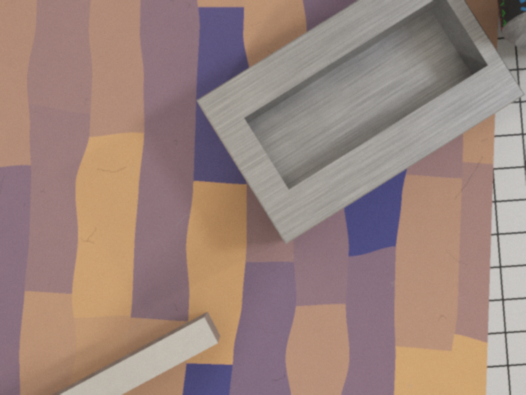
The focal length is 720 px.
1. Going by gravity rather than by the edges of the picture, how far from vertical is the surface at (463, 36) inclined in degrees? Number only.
0
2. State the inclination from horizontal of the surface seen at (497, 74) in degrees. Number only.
0
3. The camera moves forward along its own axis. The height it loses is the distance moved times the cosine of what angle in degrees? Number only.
1
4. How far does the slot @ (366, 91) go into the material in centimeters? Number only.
1.9
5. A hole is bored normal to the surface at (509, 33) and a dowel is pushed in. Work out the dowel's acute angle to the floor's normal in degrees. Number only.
82
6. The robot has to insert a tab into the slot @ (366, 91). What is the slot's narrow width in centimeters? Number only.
3.0
